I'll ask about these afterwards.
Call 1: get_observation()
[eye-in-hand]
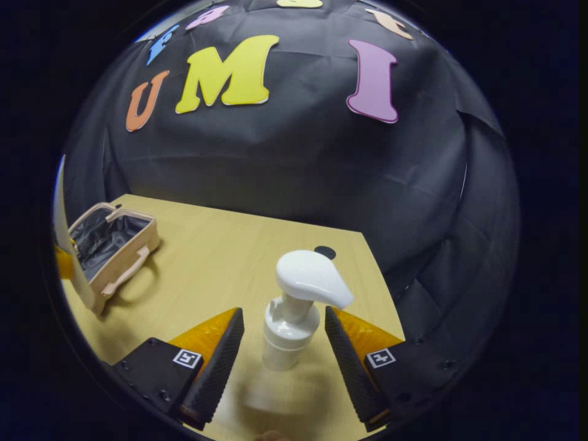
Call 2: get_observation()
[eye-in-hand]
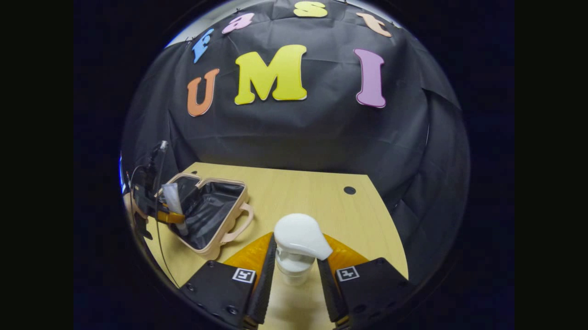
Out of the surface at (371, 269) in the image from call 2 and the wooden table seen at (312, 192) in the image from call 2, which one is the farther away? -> the wooden table seen at (312, 192) in the image from call 2
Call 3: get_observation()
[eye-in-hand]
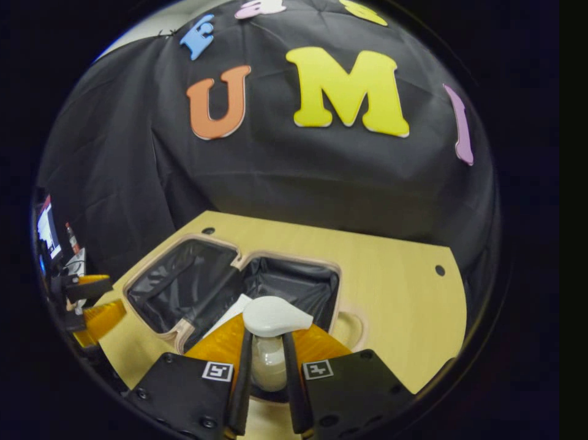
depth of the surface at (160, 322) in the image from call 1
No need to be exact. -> roughly 22 centimetres
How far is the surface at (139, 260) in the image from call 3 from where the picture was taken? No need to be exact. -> roughly 57 centimetres
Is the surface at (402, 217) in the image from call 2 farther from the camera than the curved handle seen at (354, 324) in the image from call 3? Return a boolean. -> true
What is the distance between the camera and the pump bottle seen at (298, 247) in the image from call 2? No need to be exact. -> roughly 10 centimetres
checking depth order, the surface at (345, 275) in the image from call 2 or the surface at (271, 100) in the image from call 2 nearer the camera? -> the surface at (345, 275) in the image from call 2
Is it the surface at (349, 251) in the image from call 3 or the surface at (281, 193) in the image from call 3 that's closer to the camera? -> the surface at (349, 251) in the image from call 3
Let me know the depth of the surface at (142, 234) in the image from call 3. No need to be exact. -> roughly 57 centimetres
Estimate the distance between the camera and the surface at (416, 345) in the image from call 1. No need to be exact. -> roughly 7 centimetres
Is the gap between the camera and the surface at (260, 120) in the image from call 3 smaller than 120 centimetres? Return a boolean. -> true
